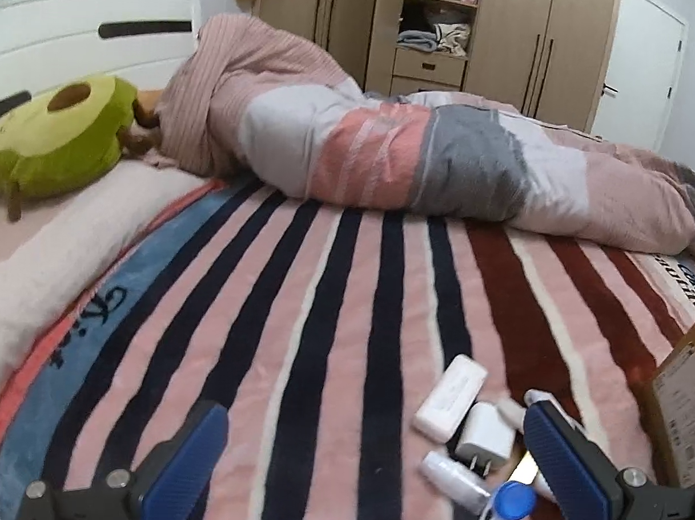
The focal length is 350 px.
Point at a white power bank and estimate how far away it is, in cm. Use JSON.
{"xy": [448, 396], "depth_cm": 28.4}
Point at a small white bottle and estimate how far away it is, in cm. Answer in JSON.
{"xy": [453, 477], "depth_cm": 22.8}
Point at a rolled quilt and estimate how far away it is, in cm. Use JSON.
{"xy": [436, 154], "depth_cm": 51.6}
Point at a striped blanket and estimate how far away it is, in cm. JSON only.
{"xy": [320, 370], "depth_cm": 30.9}
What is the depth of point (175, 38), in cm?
84.7
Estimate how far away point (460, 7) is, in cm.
147.2
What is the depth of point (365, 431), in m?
0.27
